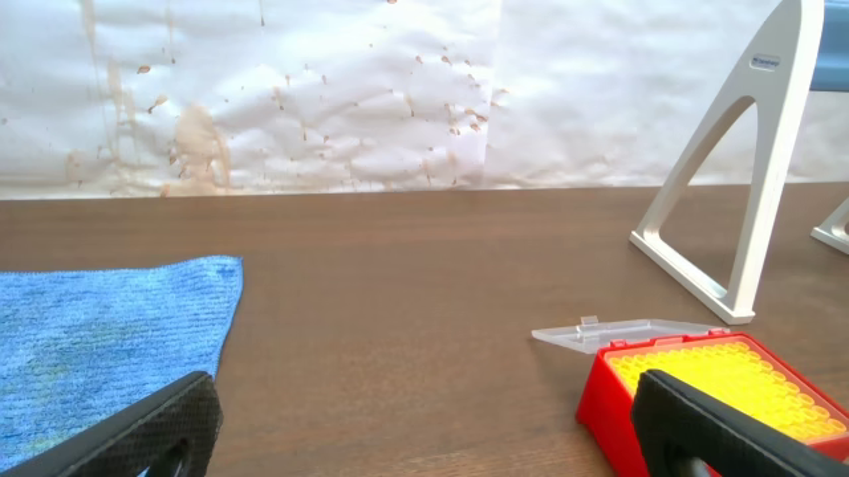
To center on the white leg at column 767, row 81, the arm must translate right.
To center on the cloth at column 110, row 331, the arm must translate left.
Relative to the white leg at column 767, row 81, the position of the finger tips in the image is lower.
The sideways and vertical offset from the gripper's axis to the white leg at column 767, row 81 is 27.7 centimetres to the right and 3.3 centimetres up.
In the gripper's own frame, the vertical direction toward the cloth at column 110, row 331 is down.
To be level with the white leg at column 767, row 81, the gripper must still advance 33.3 centimetres.
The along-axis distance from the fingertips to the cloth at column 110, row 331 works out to 18.2 centimetres.
